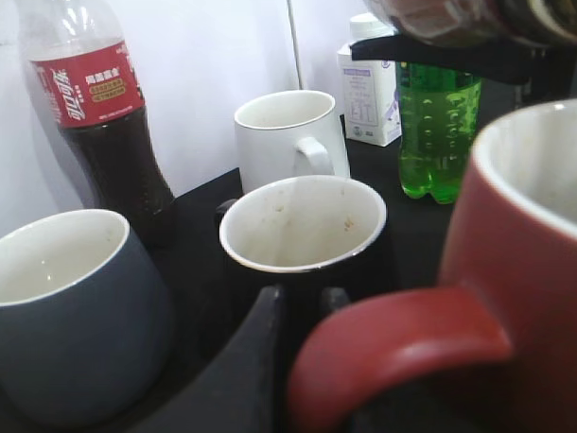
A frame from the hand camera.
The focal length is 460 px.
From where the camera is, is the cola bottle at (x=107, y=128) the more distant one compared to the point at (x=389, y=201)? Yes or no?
No
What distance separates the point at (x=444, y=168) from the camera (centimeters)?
33.5 cm
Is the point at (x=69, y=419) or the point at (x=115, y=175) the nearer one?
The point at (x=69, y=419)
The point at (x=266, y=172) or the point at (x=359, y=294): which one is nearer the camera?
The point at (x=359, y=294)
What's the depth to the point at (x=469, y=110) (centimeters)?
31.2 cm
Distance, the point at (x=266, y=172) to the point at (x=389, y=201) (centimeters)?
10.3 cm
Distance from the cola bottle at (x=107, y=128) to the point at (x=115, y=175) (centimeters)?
3.7 cm
